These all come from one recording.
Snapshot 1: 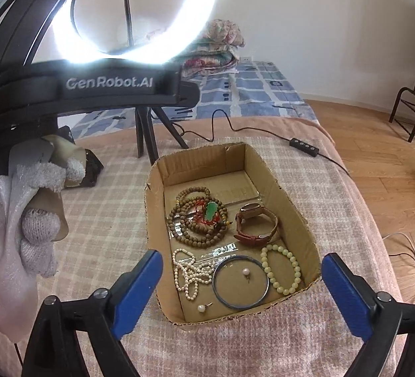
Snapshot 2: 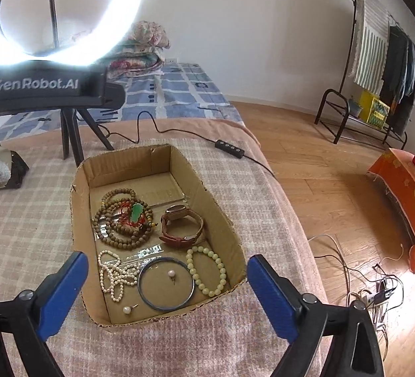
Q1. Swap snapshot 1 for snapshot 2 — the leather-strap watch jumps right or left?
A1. Left

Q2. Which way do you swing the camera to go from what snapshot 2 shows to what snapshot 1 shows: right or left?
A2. Left

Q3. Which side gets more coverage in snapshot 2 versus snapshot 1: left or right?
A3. Right

